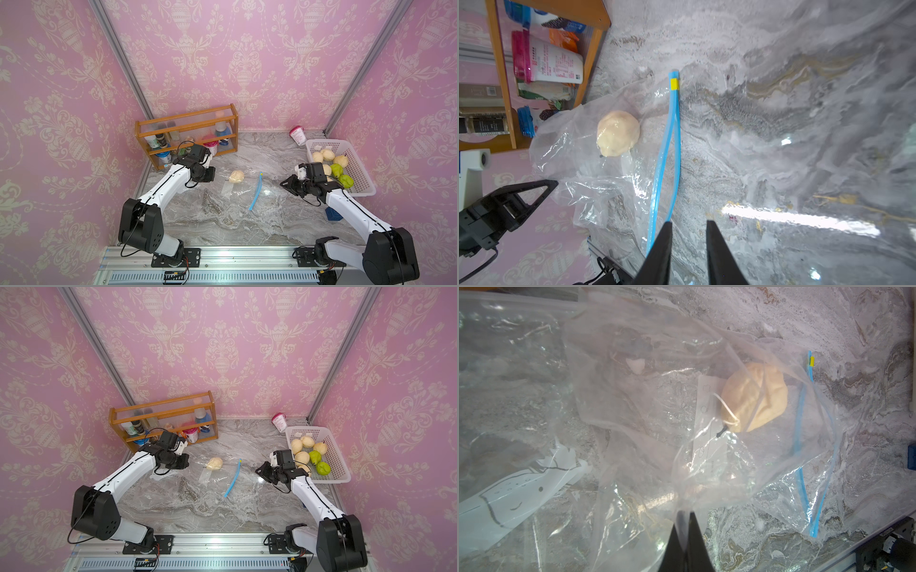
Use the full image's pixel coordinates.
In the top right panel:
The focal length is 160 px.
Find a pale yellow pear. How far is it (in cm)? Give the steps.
Location: (618, 133)
Opposite edges: (618, 110), (618, 156)
Apparent span = 156 − 110 = 46 px
True span ≈ 7.5 cm
Depth = focal length × true span / apparent span = 160 × 7.5 / 46 = 26.1 cm
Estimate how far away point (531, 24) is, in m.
0.295
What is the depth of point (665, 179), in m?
0.272
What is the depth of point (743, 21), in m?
0.155
